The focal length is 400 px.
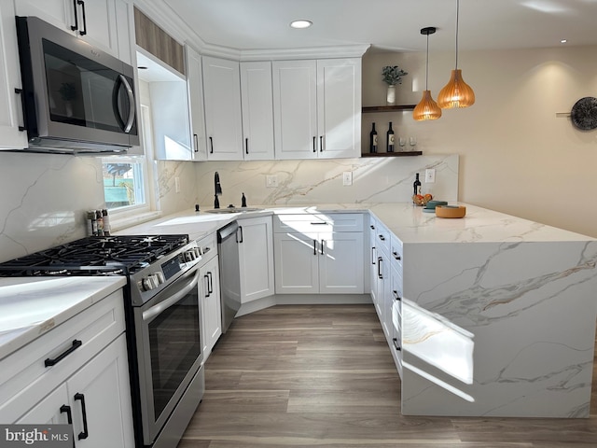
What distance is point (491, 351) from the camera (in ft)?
6.65

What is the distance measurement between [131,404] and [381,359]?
1701 mm

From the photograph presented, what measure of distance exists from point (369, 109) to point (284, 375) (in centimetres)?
263

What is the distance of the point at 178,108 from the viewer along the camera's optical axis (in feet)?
11.1

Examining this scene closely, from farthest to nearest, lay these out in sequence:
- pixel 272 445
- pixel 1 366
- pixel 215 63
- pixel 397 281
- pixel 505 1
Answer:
pixel 215 63, pixel 505 1, pixel 397 281, pixel 272 445, pixel 1 366

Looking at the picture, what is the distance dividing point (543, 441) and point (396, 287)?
97cm

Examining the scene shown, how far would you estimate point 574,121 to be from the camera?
4004 millimetres

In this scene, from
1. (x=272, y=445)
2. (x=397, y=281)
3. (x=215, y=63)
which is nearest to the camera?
(x=272, y=445)

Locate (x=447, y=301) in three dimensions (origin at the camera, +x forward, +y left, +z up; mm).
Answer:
(2031, -753, -389)

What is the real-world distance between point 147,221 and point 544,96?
12.9ft

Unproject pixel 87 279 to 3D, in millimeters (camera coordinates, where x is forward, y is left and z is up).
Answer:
(1429, 752, -198)

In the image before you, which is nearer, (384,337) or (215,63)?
(384,337)

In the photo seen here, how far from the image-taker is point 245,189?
4.27 meters

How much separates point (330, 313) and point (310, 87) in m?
2.13

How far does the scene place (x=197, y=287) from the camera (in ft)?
7.33

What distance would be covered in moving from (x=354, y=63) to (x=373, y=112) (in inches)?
20.8

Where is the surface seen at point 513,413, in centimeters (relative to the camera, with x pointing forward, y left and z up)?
(207, -111, -98)

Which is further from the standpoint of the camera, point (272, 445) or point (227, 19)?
point (227, 19)

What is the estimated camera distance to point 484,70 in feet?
13.1

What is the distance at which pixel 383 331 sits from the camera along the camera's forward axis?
10.1 feet

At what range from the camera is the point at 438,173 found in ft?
13.4

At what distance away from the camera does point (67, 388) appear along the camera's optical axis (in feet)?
3.74

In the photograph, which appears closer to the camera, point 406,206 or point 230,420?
point 230,420
